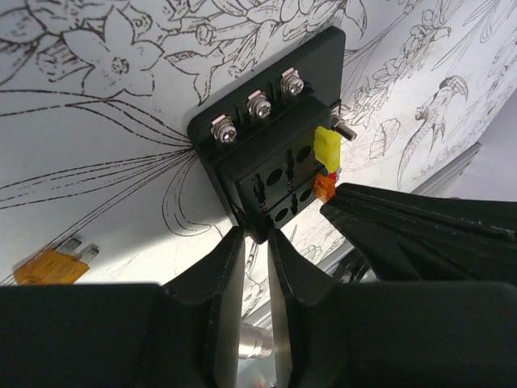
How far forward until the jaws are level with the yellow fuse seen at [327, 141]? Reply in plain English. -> Approx. 6mm.
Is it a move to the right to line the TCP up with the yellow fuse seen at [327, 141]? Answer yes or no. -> yes
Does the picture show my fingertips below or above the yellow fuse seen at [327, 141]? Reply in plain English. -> In the picture, the fingertips are below the yellow fuse seen at [327, 141].
